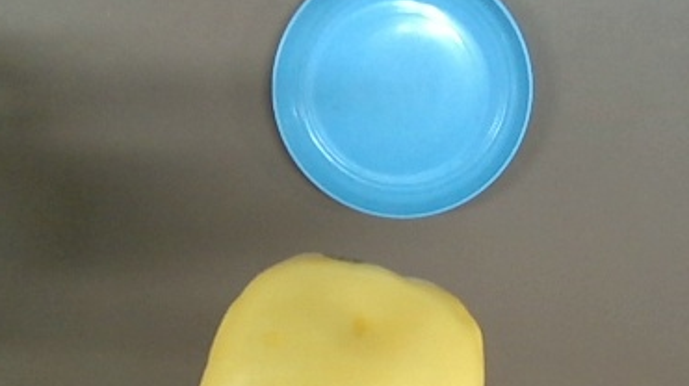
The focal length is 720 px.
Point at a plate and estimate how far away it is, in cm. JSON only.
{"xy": [402, 69], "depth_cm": 55.6}
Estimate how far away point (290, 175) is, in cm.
58.5
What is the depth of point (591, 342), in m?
0.613
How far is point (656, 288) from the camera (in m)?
0.599
